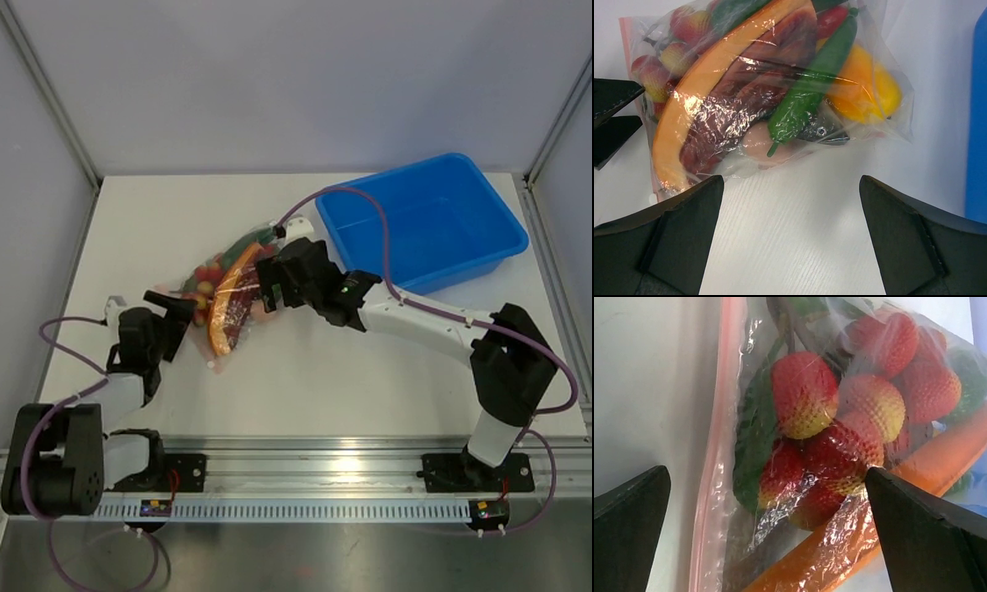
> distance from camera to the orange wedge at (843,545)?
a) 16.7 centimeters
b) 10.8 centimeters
a
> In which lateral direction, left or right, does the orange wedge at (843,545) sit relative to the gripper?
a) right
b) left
a
